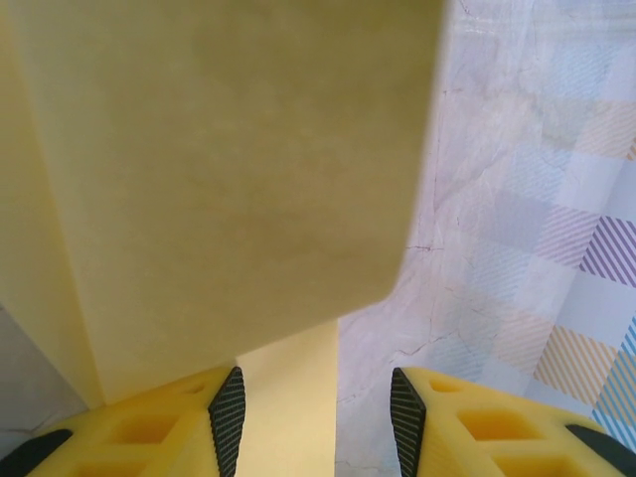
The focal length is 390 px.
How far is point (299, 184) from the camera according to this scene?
89 mm

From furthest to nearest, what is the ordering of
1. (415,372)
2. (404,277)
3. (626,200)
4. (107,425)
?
(626,200) → (404,277) → (415,372) → (107,425)

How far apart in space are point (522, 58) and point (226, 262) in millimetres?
153

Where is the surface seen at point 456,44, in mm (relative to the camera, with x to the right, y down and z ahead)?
(44, -60, 119)

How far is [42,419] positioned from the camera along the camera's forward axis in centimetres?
6.4

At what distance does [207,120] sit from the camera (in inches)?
2.67

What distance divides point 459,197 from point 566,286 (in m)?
0.43

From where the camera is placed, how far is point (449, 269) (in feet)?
0.57

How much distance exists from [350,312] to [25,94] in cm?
9.8

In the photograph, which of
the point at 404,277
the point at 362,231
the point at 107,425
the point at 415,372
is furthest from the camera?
the point at 404,277

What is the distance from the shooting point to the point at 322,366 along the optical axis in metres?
0.11

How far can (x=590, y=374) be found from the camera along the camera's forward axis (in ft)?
1.74

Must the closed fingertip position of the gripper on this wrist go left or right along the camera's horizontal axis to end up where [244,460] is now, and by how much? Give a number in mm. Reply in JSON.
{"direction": "left", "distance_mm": 18}

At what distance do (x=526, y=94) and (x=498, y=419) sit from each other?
158 mm

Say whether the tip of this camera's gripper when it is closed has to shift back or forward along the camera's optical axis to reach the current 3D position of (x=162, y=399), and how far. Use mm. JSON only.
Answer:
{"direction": "back", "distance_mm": 21}

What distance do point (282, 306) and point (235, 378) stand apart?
2.1 cm

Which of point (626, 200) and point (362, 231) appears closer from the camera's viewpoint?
point (362, 231)

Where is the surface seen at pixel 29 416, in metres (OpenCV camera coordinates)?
(-0.046, 0.028, 0.062)

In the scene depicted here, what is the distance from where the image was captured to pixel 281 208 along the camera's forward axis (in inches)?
3.44

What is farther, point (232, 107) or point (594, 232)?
point (594, 232)

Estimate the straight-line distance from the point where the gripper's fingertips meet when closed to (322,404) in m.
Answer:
0.03

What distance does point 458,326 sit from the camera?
21.2 centimetres

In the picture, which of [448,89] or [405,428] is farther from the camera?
[448,89]

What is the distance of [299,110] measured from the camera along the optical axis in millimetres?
82

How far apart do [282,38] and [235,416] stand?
3.13 inches

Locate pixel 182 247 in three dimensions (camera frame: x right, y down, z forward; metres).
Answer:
(-0.024, 0.002, 0.072)

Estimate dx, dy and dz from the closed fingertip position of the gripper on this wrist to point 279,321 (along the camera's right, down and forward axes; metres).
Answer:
(-0.009, -0.015, 0.006)
